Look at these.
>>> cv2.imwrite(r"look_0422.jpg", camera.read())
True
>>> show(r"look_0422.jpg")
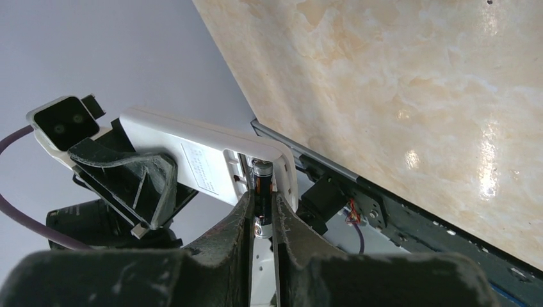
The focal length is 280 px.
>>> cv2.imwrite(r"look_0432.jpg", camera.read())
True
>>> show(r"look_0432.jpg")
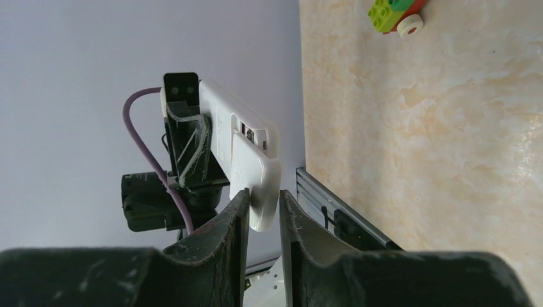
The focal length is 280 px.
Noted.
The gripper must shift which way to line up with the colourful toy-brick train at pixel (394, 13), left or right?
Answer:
Right.
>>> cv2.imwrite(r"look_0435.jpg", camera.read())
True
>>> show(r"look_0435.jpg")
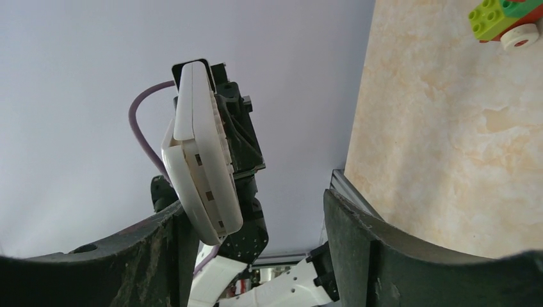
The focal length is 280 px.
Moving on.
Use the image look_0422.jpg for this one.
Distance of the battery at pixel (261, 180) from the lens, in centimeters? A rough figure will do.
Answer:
14 cm, roughly.
